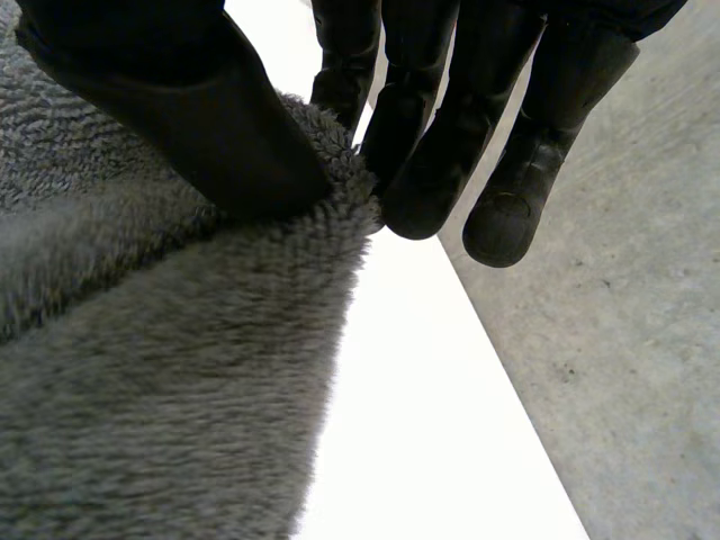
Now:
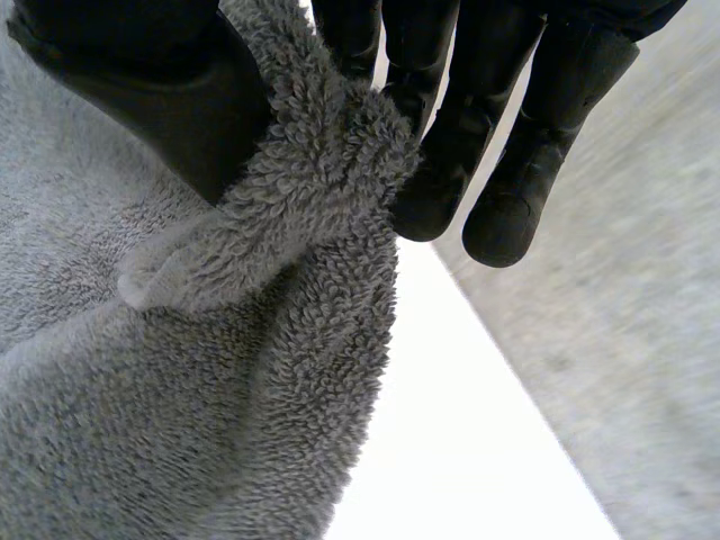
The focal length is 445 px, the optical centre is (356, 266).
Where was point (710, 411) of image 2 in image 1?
out of view
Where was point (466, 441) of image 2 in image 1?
[453, 453]
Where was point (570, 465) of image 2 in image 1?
[563, 490]
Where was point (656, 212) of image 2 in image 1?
[710, 209]
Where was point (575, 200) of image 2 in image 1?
[611, 187]
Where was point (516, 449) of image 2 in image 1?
[508, 467]
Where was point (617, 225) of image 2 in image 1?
[658, 221]
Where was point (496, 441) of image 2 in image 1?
[486, 456]
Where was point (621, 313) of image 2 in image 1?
[649, 324]
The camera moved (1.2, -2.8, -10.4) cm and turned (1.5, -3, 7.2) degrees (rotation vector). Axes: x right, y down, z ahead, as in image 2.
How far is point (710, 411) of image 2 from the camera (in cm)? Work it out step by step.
Match in image 1: out of view, so can't triangulate
Estimated depth ≈ 52.2 cm
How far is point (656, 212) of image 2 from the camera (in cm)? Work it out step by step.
Match in image 1: (710, 209)
Lens distortion: small
Without the rotation = (710, 209) rotated by (-1.5, 3, -7.2) degrees = (738, 171)
Parallax in x = 738 - 656 = 82 px
Pixels from centre = 738 - 356 = 382 px
Depth = (focal length * move right - pixels from centre * move ahead) / parallax = (445 * 1.2 - 382 * (-10.4)) / 82 = (534 - (-3972.8)) / 82 = 4506.8 / 82 = 55.0 cm
